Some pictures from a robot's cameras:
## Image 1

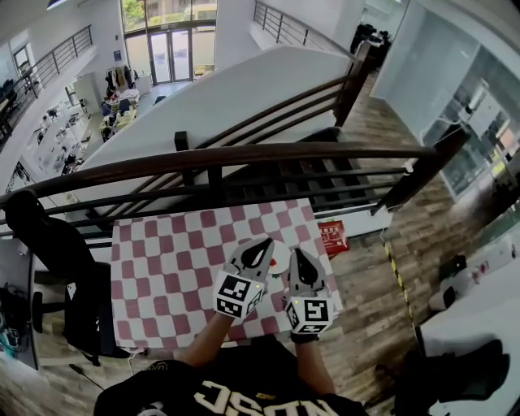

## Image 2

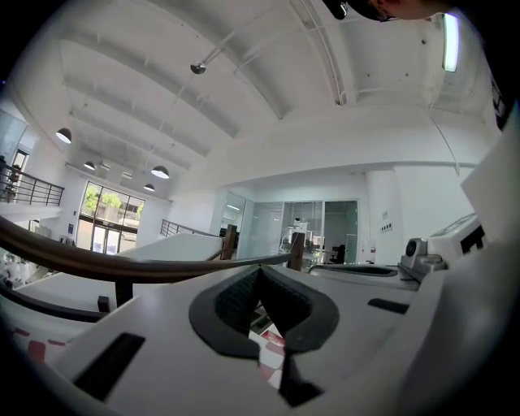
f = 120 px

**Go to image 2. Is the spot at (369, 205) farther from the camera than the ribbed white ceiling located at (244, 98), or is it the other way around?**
the spot at (369, 205)

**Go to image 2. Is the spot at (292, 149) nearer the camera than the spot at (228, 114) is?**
yes

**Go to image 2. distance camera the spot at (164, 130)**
2.70 metres

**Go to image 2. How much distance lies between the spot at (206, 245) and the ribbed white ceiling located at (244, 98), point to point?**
3.02 metres

